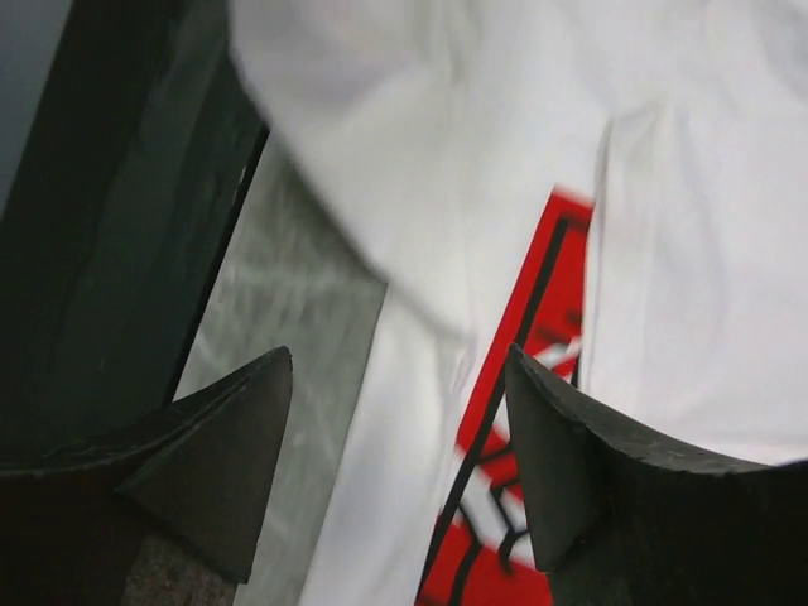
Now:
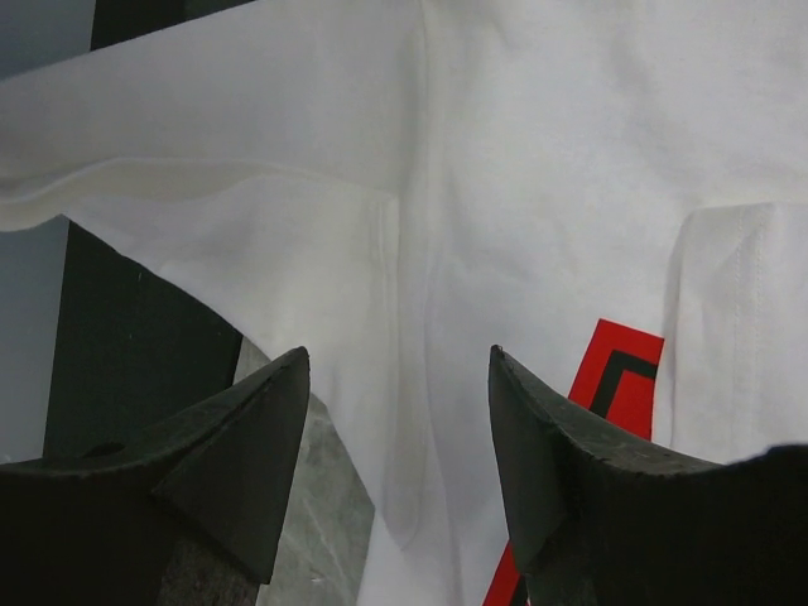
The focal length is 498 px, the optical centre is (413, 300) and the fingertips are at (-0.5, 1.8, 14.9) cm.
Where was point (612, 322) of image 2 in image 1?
[562, 187]
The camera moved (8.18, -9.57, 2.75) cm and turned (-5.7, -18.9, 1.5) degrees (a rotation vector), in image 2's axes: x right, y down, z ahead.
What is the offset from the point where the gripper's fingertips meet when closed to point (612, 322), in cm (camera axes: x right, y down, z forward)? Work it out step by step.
Same point in image 1: (562, 187)
Lens distortion: small
Without the rotation = (562, 187) rotated by (5.7, 18.9, -1.5) degrees = (773, 100)
Disparity in y = 100 - 322 = -222 px
Pixels from centre = 100 - 300 = -200 px
Depth = (focal length * move down - pixels from centre * move ahead) / disparity = (498 * (-9.57) - (-200) * 2.75) / (-222) = (-4765.86 - (-550)) / (-222) = -4215.86 / (-222) = 19.0 cm
Right of the camera = (x - centre x) * depth / focal length = (612 - 413) * 19.0 / 498 = 7.6 cm
Down from the camera = (y - centre y) * depth / focal length = (322 - 300) * 19.0 / 498 = 0.8 cm
From the fingertips = (right, down, depth) - fingertips = (7.6, 0.8, 19.0) - (-0.5, 1.8, 14.9) = (8.1, -1.0, 4.1) cm
Between the fingers? no
